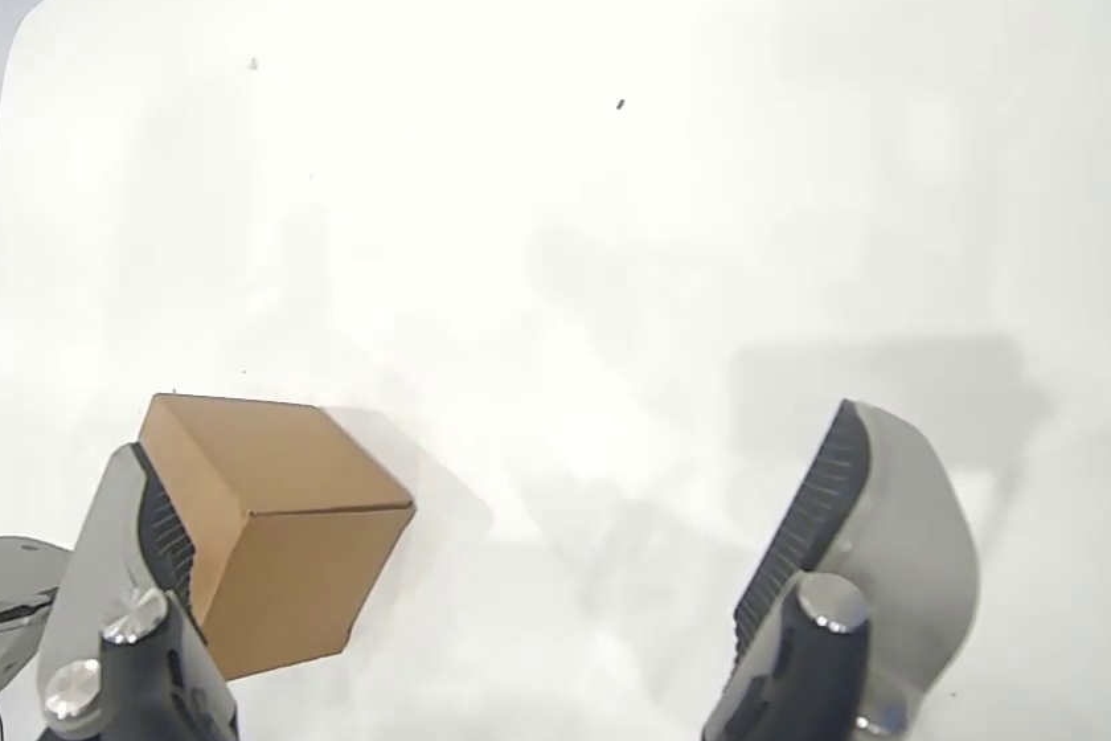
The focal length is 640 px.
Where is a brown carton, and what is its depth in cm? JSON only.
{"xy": [292, 520], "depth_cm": 20.9}
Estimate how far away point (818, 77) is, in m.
0.19
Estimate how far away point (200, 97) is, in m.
0.41
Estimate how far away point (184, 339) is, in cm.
38.9
